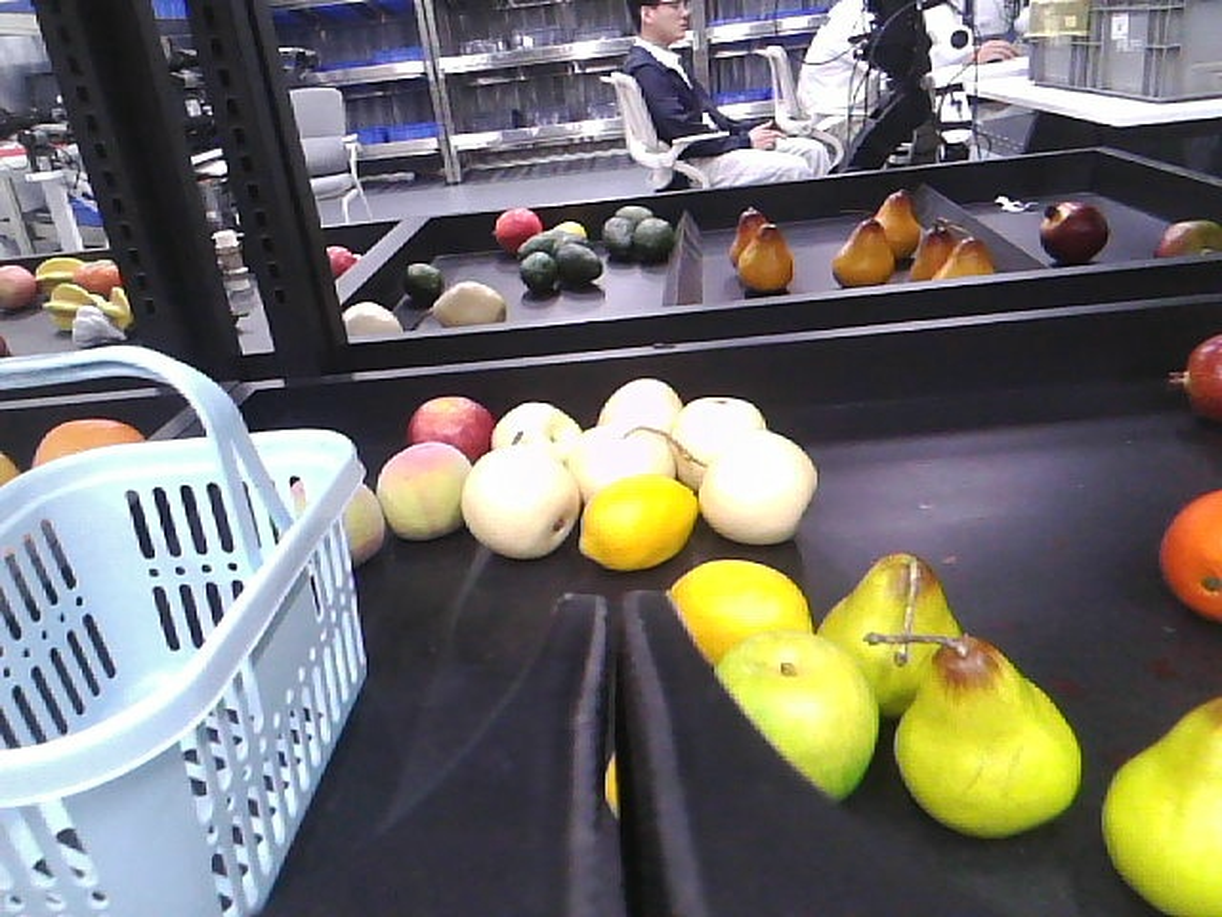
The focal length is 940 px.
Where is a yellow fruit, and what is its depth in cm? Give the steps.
Position in the image: (638, 520)
Opposite edges: (581, 522), (694, 522)
Span in the image = 694 - 581 = 113 px
Actual span ~ 7.9 cm
Depth = focal length * actual span / span in the image = 940 * 7.9 / 113 = 65.7 cm
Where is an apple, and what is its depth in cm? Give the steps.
Position in the image: (804, 692)
Opposite edges: (748, 638), (869, 760)
Span in the image = sqrt((869 - 748)**2 + (760 - 638)**2) = 172 px
Actual span ~ 7.7 cm
Depth = focal length * actual span / span in the image = 940 * 7.7 / 172 = 42.1 cm
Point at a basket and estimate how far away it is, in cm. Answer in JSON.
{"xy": [239, 640], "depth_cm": 37.1}
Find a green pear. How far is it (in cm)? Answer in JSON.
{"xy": [1165, 797], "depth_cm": 36.7}
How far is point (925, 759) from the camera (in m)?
0.414
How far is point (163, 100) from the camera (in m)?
0.889
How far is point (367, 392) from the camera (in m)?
0.903
